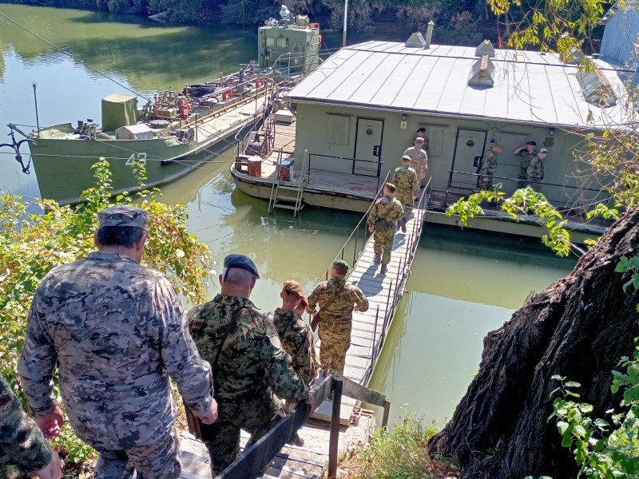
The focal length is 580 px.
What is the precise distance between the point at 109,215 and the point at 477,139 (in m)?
13.5

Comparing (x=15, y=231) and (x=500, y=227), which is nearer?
(x=15, y=231)

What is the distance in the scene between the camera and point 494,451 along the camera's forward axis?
4.02 meters

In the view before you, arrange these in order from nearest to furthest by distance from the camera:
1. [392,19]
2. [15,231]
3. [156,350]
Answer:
[156,350], [15,231], [392,19]

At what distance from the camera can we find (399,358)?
10010 mm

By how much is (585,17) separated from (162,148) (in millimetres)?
13798

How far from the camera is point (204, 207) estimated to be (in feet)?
54.9

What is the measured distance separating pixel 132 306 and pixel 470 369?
26.8ft

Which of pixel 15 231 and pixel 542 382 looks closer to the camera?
pixel 542 382

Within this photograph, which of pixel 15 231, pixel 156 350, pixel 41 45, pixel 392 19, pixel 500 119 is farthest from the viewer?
pixel 392 19

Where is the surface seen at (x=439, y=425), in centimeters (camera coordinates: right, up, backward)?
(170, -264, -823)

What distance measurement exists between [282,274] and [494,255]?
5226 mm

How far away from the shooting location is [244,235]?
14987 millimetres

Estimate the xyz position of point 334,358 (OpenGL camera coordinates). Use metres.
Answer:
(0.18, -1.50, -7.25)

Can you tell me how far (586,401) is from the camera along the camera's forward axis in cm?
336

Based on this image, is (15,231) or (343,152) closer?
(15,231)

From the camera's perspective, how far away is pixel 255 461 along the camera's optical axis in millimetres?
3065

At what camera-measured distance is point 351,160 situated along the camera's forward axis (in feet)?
51.9

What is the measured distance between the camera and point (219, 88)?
23.2 meters

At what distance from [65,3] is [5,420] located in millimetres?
63154

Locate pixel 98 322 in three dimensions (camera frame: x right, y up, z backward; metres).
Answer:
(-0.93, -0.35, -2.38)

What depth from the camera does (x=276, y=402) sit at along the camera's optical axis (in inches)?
143

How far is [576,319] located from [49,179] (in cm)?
1473
